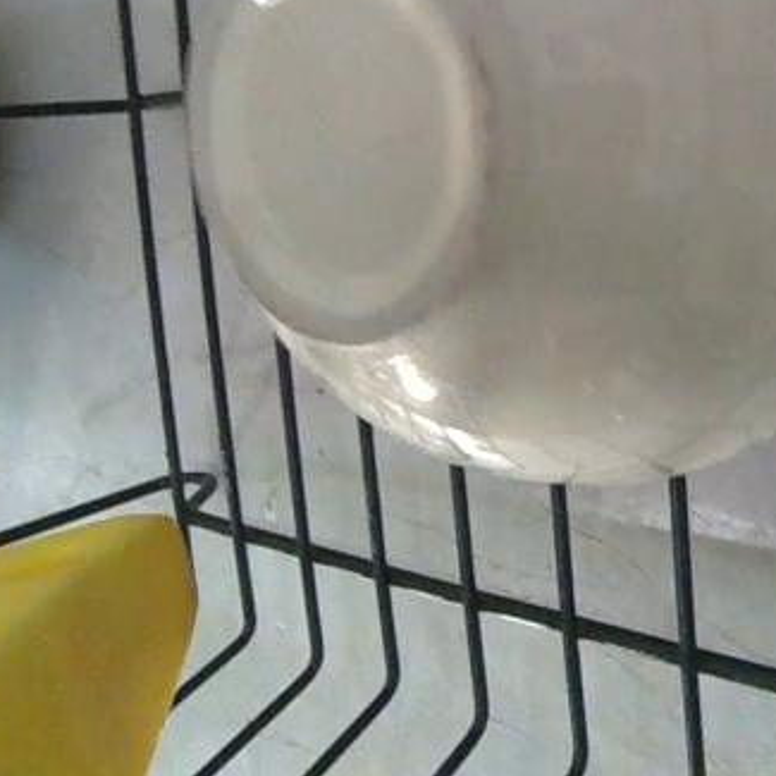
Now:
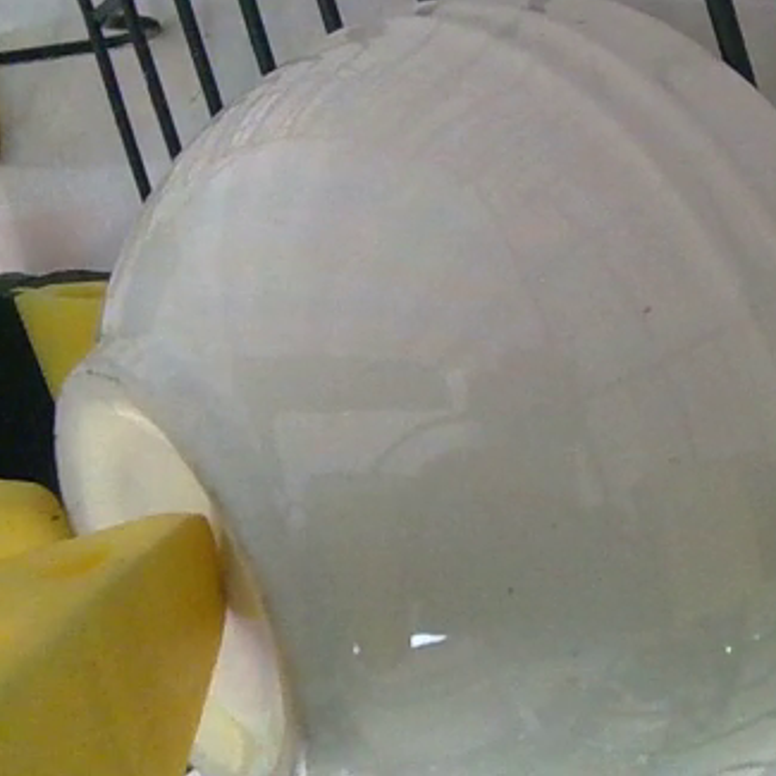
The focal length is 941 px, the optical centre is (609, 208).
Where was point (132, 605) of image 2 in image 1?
on the gripper
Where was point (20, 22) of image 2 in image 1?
out of view
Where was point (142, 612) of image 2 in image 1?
on the gripper
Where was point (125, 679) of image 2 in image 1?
on the gripper
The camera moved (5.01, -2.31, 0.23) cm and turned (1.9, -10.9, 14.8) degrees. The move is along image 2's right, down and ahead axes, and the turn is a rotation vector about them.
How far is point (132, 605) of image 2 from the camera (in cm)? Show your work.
Same point in image 1: it moves with the camera, so can't triangulate
Estimated depth: about 7.7 cm
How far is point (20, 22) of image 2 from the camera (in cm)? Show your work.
Same point in image 1: out of view, so can't triangulate
Estimated depth: about 32.5 cm
